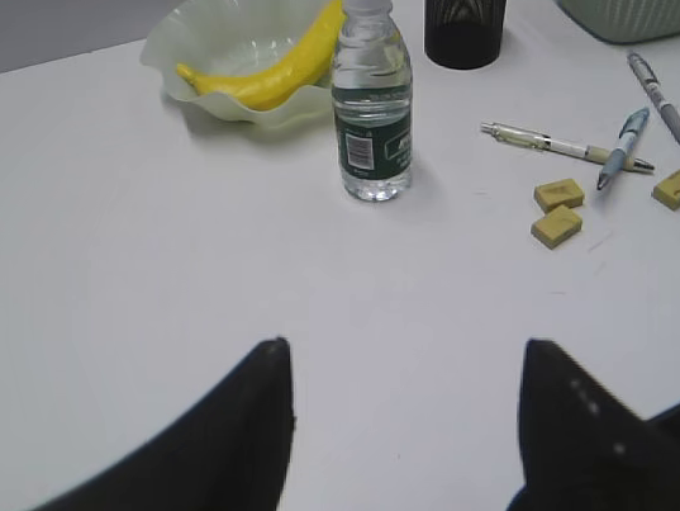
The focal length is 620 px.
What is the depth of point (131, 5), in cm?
64.4
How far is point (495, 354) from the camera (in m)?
0.397
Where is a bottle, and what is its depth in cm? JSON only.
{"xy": [371, 74], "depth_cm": 41.4}
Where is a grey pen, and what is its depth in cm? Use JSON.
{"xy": [638, 65], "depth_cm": 60.0}
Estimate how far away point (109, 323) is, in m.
0.420
